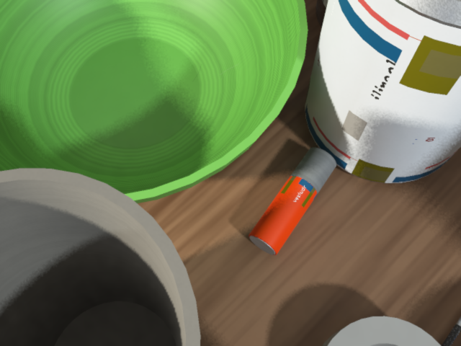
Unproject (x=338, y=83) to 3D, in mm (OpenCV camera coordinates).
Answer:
(40, -33, 180)

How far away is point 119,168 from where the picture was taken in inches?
8.69

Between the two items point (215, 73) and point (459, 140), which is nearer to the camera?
point (459, 140)

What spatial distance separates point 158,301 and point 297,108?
0.390 ft

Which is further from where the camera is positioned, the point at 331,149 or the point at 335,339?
the point at 331,149

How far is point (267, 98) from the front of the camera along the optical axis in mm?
205

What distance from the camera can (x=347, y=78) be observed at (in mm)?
172

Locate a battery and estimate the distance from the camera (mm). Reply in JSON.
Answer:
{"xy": [292, 201], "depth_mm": 205}

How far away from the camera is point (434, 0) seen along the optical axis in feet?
0.41

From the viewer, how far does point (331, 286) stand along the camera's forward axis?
0.20m

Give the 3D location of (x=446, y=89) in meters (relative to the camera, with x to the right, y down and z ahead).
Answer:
(0.067, -0.026, 0.150)

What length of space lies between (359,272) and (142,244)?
11.6cm

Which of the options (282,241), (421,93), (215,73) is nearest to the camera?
(421,93)

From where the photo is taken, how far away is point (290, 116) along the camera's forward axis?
23.8 centimetres

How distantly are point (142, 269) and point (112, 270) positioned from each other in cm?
2.2

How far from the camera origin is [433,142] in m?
0.18

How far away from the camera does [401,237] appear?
21.3 cm

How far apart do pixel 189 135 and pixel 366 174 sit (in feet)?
0.27
